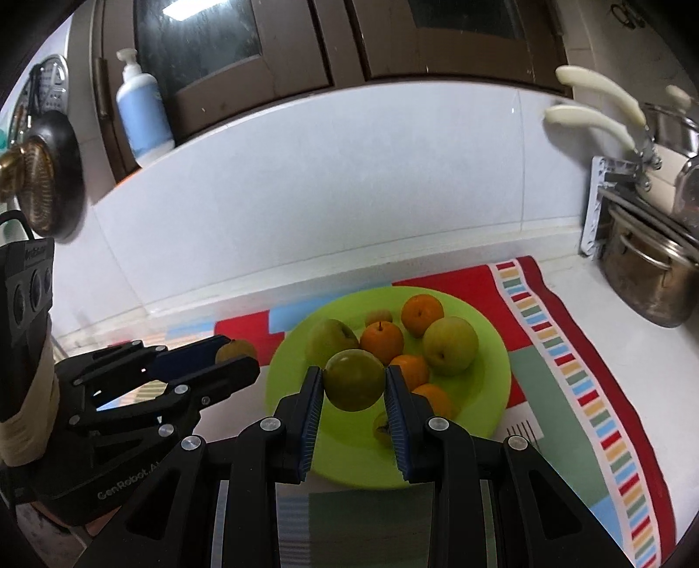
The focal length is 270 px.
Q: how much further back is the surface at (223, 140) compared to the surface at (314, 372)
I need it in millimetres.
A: 117 mm
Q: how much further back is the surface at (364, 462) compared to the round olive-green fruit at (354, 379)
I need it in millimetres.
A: 60 mm
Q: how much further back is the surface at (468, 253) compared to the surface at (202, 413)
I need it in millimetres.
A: 78 mm
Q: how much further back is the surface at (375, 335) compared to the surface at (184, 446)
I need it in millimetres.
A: 176 mm
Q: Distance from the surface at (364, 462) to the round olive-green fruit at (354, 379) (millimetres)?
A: 103 mm
